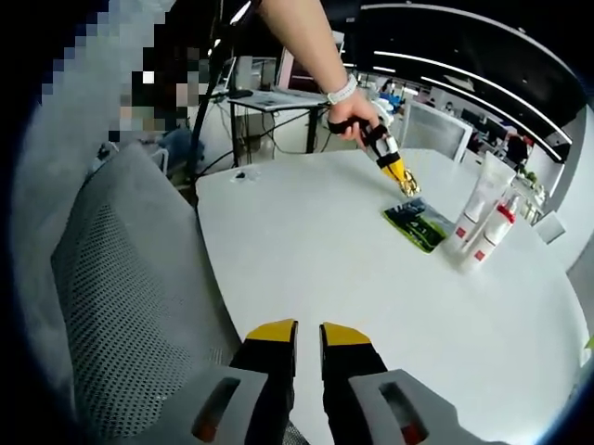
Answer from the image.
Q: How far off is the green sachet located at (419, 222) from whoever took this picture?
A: The distance between the lens and the green sachet located at (419, 222) is 32.6 centimetres.
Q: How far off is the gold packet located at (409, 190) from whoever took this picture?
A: The distance between the lens and the gold packet located at (409, 190) is 37.6 centimetres.
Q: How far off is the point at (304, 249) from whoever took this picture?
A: The distance between the lens and the point at (304, 249) is 25.9 centimetres.
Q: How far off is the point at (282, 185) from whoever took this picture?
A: The distance between the lens and the point at (282, 185) is 37.1 centimetres.
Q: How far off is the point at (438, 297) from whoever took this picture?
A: The distance between the lens and the point at (438, 297) is 21.6 centimetres.
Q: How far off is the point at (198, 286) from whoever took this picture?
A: The distance between the lens and the point at (198, 286) is 19.9 centimetres.
